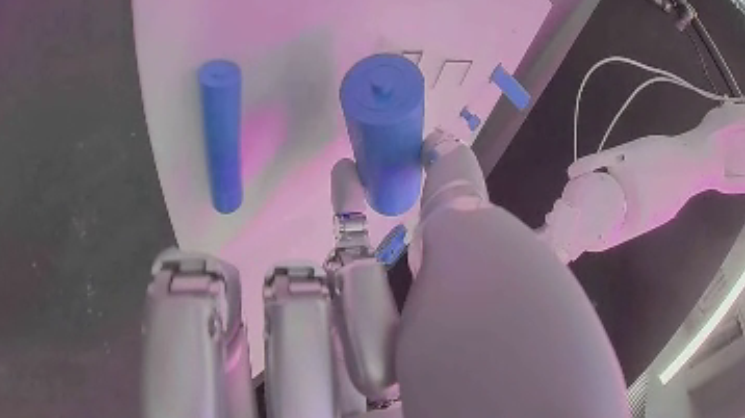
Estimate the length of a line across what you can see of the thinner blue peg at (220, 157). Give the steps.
Actual span ≈ 4.9 cm
Opposite edges: (219, 61), (222, 212)
Apparent span = √((222 - 219)² + (212 - 61)²) = 151 px
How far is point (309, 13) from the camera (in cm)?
9.1
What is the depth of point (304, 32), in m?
0.10
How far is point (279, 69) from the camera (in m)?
0.10
